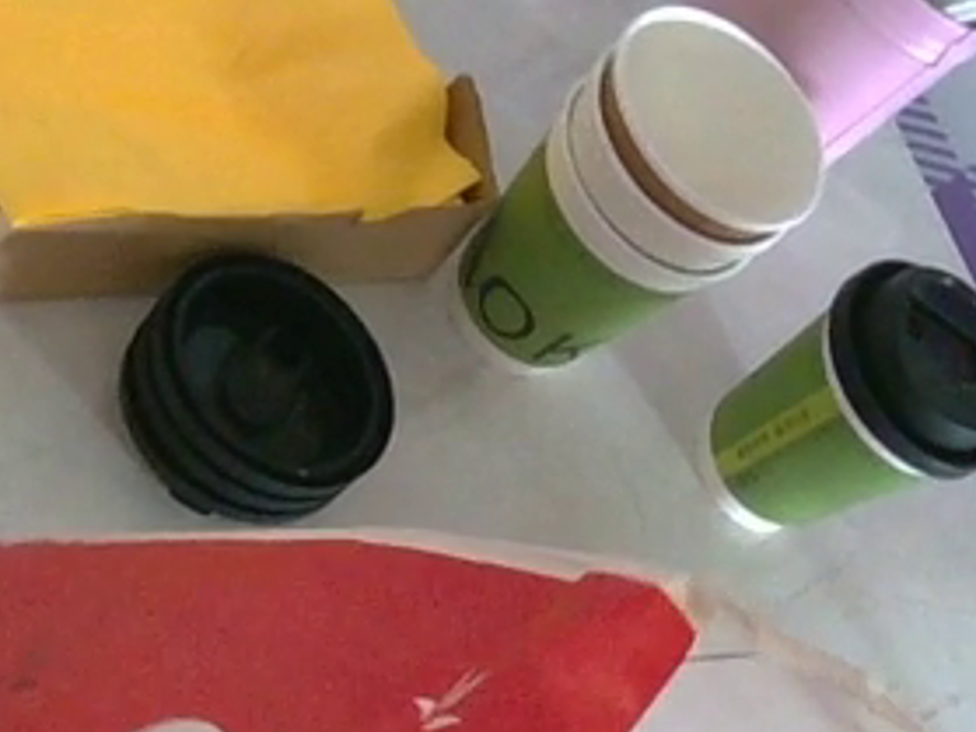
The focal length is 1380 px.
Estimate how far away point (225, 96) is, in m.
0.50
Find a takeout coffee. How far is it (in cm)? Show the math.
Location: (869, 397)
Opposite edges: (832, 304), (888, 492)
Size in pixels = √((888 − 832)² + (492 − 304)²) = 196 px
True size ≈ 7.5 cm
Depth = focal length × true size / size in pixels = 1380 × 7.5 / 196 = 52.8 cm
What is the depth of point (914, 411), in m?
0.50
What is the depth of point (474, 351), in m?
0.56
